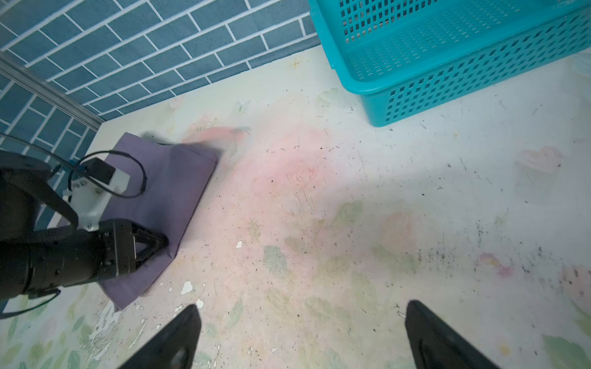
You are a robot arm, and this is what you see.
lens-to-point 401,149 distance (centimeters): 30
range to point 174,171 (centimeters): 41
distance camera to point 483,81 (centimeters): 27
